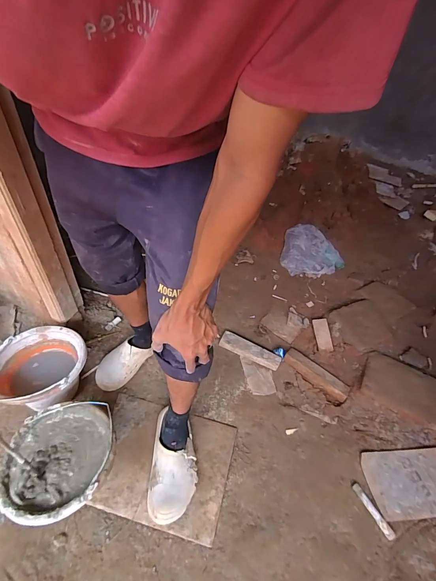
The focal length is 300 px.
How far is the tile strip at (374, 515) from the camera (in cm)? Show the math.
Edge pixels: (353, 482), (393, 539)
True size ≈ 19.2 cm
Size in the image = √((393 − 353)² + (539 − 482)²) = 70 px
Depth = focal length × true size / size in the image = 300 × 19.2 / 70 = 82.3 cm
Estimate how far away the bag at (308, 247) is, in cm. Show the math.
Edge pixels: (279, 261), (343, 261)
True size ≈ 32.6 cm
Size in the image = 343 − 279 = 64 px
Depth = focal length × true size / size in the image = 300 × 32.6 / 64 = 152.8 cm
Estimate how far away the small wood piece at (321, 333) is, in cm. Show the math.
Edge pixels: (319, 318), (327, 352)
True size ≈ 14.3 cm
Size in the image = √((327 − 319)² + (352 − 318)²) = 35 px
Depth = focal length × true size / size in the image = 300 × 14.3 / 35 = 122.6 cm
